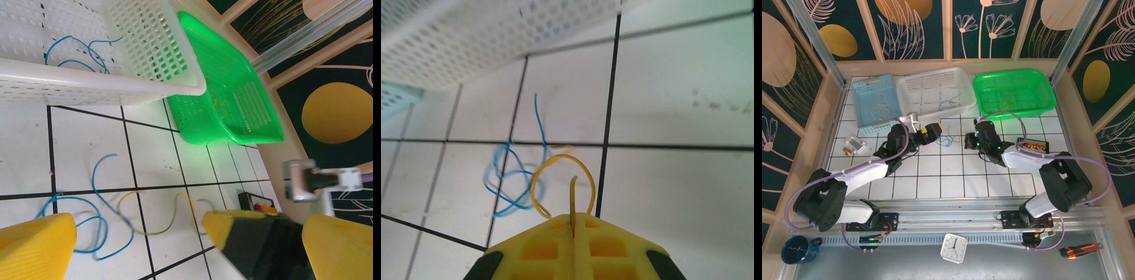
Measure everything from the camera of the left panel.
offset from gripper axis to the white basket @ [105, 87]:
Left 6.6 centimetres, up 2.9 centimetres
